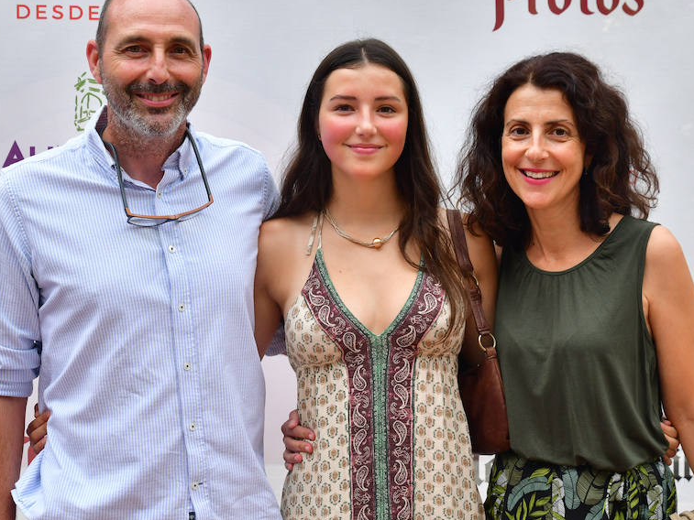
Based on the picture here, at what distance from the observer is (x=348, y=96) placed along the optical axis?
1978mm

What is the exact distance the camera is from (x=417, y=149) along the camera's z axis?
2102 millimetres

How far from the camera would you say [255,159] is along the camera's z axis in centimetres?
210

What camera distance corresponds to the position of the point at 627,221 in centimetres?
198

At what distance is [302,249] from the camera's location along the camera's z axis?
6.68 ft

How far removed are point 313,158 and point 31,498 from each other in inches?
33.8

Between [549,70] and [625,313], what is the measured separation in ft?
1.58

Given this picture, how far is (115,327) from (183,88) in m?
0.45

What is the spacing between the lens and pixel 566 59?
6.50 feet

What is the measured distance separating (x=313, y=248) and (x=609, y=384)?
0.62m

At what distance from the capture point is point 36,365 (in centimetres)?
195

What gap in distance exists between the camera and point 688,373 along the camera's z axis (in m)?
1.93

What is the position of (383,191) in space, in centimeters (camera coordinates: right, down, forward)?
(7, -14, 209)

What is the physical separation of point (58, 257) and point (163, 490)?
455 millimetres

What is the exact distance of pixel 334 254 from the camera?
202cm

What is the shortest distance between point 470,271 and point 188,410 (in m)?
0.61

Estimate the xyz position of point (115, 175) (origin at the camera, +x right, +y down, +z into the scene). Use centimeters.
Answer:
(-42, -16, 190)

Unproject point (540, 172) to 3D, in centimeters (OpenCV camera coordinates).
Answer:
(37, -17, 195)
